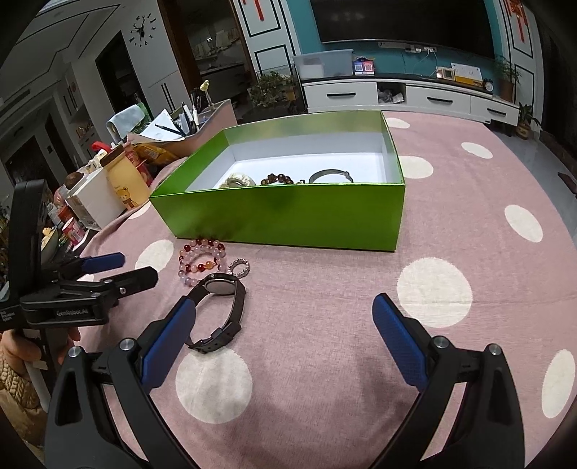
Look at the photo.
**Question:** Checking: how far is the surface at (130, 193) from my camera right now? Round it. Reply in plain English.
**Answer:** Somewhere near 37 cm.

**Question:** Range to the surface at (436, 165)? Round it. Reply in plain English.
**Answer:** The depth is 27 cm.

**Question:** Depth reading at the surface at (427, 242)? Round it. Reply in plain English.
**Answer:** I'd estimate 18 cm.

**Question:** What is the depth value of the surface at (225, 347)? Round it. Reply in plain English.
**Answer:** Somewhere near 16 cm.

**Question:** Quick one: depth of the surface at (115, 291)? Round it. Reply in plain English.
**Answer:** The surface at (115, 291) sits about 12 cm away.

